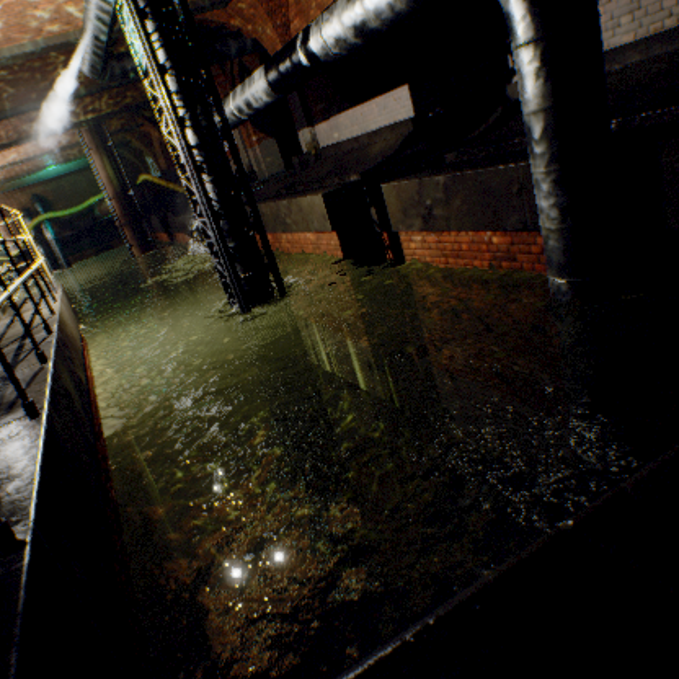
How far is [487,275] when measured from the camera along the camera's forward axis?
6411 millimetres

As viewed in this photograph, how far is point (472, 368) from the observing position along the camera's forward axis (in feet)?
25.1

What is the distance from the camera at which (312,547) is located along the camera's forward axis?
8478 mm

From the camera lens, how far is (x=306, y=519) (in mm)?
9198

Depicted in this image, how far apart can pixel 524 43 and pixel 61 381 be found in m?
4.39

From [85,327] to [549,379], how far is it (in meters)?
33.8

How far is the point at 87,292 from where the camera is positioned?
3607 centimetres

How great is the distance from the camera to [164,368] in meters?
20.5

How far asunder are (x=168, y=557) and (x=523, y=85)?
19.9 feet

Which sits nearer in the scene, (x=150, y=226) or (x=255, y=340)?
(x=255, y=340)

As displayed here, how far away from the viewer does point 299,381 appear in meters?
8.86

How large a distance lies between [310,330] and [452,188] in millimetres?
6982

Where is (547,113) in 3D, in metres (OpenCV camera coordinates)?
(1.66, -1.82, 4.50)

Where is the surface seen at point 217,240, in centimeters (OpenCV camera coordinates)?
(-183, -146, 769)

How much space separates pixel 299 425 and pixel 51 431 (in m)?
6.70

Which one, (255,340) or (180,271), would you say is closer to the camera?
(255,340)

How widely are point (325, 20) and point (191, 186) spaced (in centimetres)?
304

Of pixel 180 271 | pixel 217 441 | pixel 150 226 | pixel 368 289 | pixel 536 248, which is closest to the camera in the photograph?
pixel 536 248

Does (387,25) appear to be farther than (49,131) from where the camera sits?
No

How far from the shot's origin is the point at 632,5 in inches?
246

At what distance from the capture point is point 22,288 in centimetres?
3402

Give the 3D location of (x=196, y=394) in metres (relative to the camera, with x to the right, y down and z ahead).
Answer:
(-4.70, 1.82, 16.64)

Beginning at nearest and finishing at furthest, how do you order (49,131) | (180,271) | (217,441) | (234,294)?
(234,294) → (217,441) → (49,131) → (180,271)
